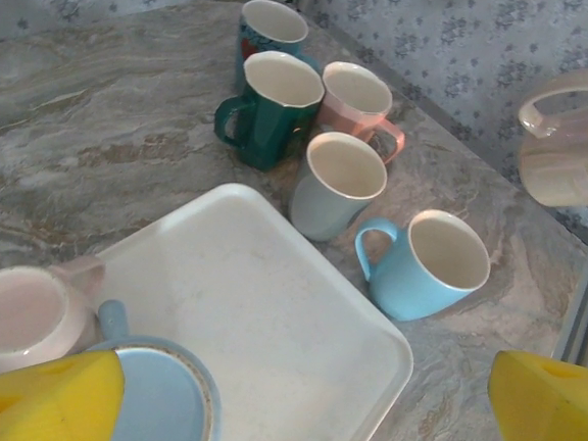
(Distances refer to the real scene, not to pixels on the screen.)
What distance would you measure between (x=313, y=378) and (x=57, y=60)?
1.513 feet

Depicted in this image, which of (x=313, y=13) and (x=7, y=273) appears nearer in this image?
(x=7, y=273)

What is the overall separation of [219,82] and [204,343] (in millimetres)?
355

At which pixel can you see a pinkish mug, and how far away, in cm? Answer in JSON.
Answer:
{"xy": [19, 321], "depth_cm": 21.8}

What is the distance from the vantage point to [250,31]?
45.5 centimetres

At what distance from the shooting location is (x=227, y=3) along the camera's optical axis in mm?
660

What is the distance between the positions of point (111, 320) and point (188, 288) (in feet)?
0.349

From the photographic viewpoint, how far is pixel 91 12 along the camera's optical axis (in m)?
0.522

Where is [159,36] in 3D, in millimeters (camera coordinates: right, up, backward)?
(-187, 257, -560)

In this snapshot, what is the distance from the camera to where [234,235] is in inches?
16.19

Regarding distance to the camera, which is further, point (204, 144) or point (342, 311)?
point (204, 144)

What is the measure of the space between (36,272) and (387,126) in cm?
34.7

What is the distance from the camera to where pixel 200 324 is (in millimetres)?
351

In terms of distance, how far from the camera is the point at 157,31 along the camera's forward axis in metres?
0.565

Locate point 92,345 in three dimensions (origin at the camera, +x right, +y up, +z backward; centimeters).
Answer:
(-12.7, -7.9, -25.1)

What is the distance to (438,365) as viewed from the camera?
0.401 m

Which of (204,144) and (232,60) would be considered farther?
(232,60)

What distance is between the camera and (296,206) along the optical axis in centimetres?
40.6
